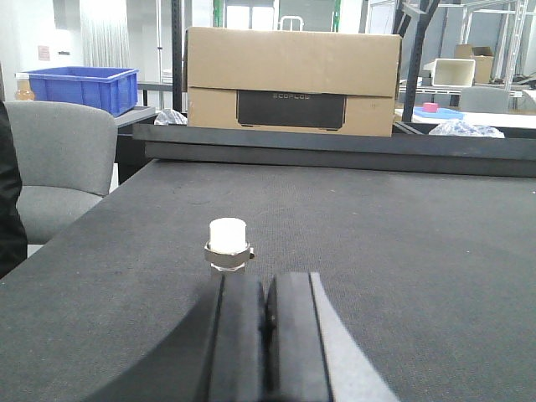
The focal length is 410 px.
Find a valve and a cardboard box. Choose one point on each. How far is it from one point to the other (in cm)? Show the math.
Valve: at (228, 244), depth ~ 37.6 cm
Cardboard box: at (292, 81), depth ~ 88.4 cm
Difference across the image ~ 29.1 cm
Depth difference = 88.4 - 37.6 = 50.8 cm
Total distance = sqrt(difference across the image**2 + depth difference**2) = sqrt(29.1**2 + 50.8**2) = 58.5 cm
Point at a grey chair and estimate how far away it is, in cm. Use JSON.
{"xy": [58, 158], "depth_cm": 112.8}
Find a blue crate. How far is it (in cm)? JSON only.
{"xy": [85, 87], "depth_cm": 142.8}
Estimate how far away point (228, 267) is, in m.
0.387
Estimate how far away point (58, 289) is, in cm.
42.0
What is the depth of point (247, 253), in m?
0.394
